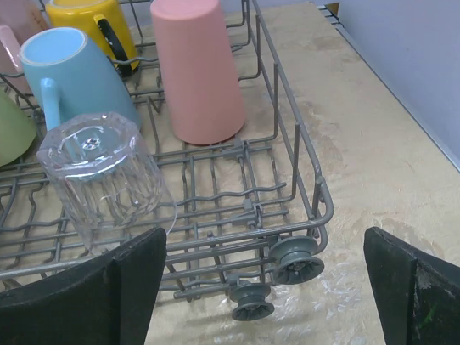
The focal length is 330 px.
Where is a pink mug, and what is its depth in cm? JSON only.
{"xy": [199, 79], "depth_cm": 31.0}
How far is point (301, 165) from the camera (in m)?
0.349
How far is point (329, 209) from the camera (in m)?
0.196
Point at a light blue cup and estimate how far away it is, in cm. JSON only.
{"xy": [73, 82], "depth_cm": 28.5}
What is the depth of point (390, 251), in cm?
11.9
